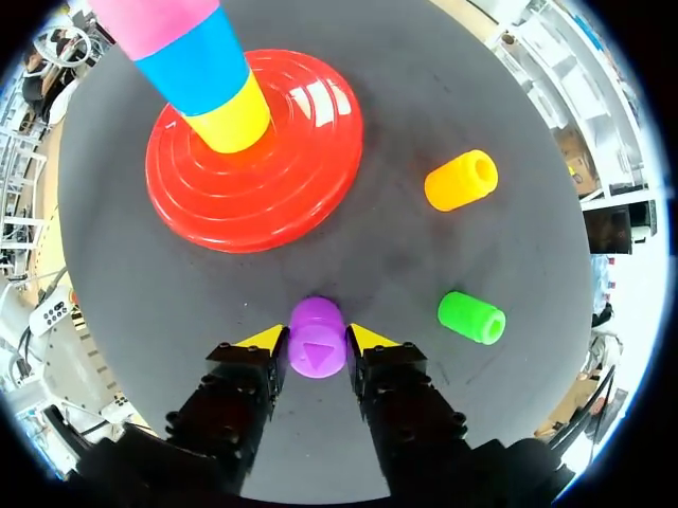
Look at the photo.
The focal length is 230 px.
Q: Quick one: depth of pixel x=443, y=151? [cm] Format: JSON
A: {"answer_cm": 15}
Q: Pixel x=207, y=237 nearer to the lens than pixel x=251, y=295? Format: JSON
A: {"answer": true}
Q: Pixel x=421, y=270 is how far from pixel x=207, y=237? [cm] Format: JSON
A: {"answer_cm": 15}
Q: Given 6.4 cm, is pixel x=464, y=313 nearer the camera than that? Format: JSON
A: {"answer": false}
